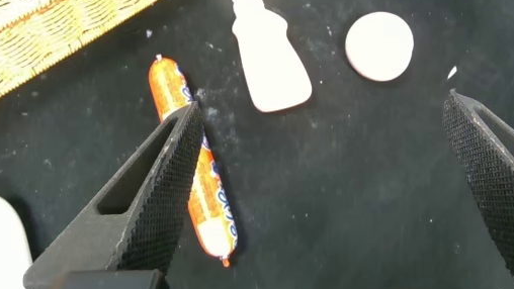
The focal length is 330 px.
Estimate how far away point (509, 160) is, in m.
0.09
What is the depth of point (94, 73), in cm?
27.6
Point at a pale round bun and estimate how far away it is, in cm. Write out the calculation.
Location: (379, 42)
Opposite edges: (379, 12), (379, 81)
Size in pixels = 81 - 12 = 69 px
Real size: about 6.9 cm
Depth = focal length * real size / size in pixels = 330 * 6.9 / 69 = 33.0 cm
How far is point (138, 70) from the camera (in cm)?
28.5
